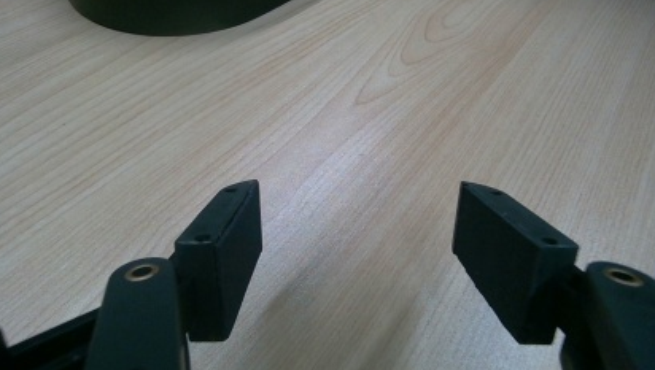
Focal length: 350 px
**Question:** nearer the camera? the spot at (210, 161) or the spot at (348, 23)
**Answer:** spot at (210, 161)

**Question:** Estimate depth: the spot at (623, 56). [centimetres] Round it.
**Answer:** 22

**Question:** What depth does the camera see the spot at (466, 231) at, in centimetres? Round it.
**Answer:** 9

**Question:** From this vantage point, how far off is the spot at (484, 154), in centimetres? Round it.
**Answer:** 16

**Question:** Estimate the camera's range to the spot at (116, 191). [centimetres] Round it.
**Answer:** 14

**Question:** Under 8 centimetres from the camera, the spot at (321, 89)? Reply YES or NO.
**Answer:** NO

